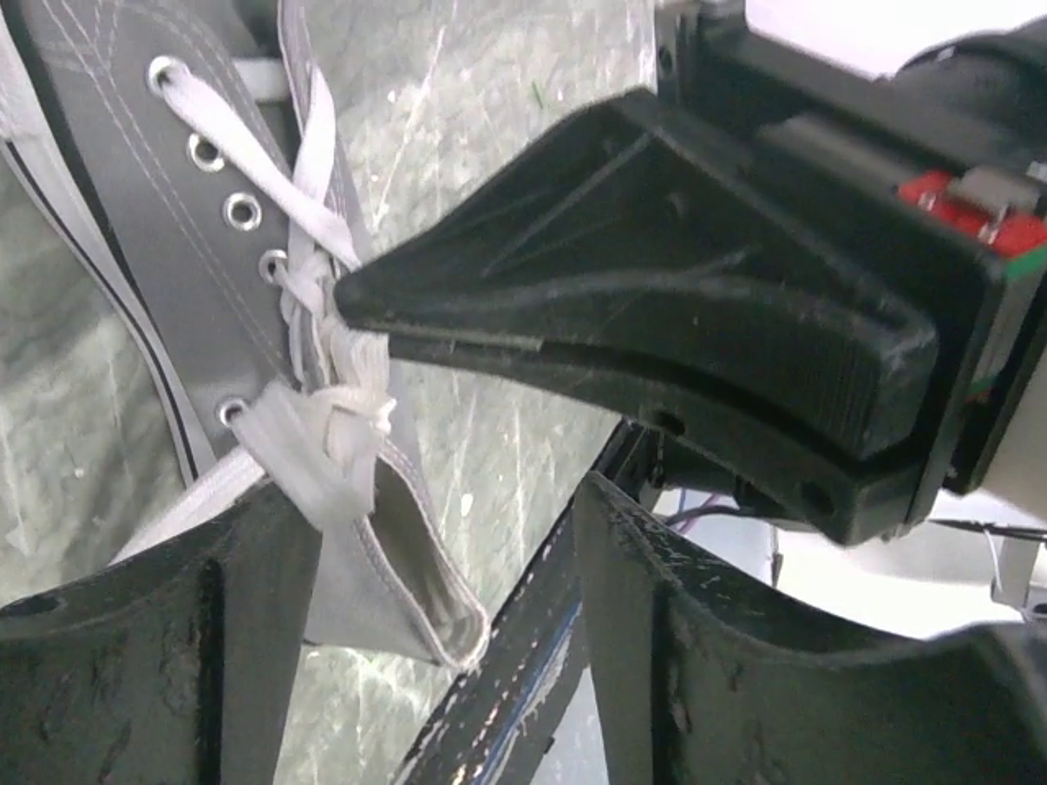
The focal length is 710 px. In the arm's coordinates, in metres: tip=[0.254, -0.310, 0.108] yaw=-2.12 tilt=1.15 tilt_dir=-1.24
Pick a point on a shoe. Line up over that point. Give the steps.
Shoe: at (152, 102)
Where the gripper would land: (199, 436)
Error right in the picture ≈ -0.029 m
Error up in the picture ≈ 0.080 m
Picture right, in the arm's axes = (cos(yaw), sin(yaw)) = (cos(-2.12), sin(-2.12)) = (-0.522, -0.853)
Picture up, in the arm's axes = (-sin(yaw), cos(yaw)) = (0.853, -0.522)
Move = error right × picture right + error up × picture up = -0.029 × (-0.522, -0.853) + 0.080 × (0.853, -0.522) = (0.083, -0.017) m
Goal = tip + move = (0.254, -0.310) + (0.083, -0.017) = (0.337, -0.327) m
Distance to move = √(0.083² + (-0.017)²) = 0.085 m
Lined up to begin with (within 0.02 m)? 0.085 ≥ 0.02, so no
